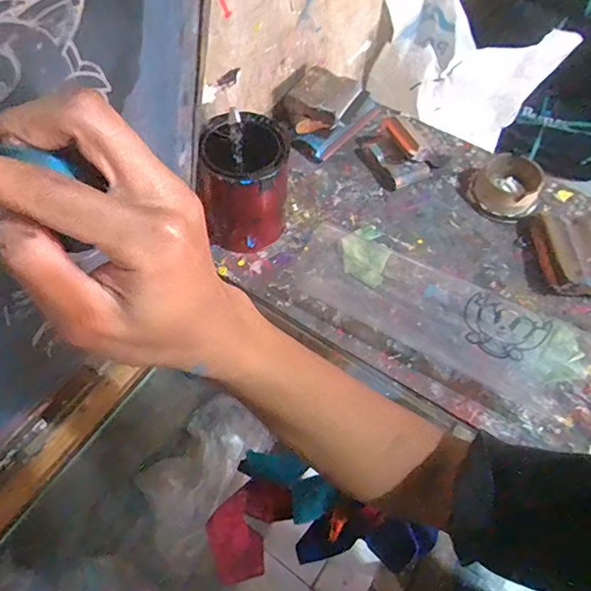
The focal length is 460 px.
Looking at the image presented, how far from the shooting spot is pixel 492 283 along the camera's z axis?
0.60 meters

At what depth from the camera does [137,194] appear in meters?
0.18

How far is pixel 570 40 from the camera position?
2.934ft

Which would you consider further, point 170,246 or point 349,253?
point 349,253

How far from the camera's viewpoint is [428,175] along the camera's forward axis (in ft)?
2.23

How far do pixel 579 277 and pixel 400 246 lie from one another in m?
0.23

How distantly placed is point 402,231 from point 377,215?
0.04 metres

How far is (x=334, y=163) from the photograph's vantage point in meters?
0.69

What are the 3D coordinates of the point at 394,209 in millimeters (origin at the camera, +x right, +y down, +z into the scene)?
(142, -124, 659)

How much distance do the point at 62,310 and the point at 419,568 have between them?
1.332 ft

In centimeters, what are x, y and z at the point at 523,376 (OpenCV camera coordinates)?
(26.5, 9.4, 53.3)

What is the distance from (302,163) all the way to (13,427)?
495 millimetres

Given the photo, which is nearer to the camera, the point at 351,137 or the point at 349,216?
the point at 349,216

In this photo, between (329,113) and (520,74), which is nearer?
(329,113)

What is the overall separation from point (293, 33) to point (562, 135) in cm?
133.4

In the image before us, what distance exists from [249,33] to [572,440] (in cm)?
60.2

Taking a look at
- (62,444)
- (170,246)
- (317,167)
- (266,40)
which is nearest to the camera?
(170,246)

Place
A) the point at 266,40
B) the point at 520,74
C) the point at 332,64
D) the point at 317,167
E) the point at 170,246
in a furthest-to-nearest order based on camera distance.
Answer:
the point at 520,74 → the point at 332,64 → the point at 317,167 → the point at 266,40 → the point at 170,246

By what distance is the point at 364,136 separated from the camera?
0.75 meters

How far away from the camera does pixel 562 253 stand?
0.60 meters

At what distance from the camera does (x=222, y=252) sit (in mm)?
604

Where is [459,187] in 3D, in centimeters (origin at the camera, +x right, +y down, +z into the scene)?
(24.2, -16.0, 68.0)

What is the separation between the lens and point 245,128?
543 mm
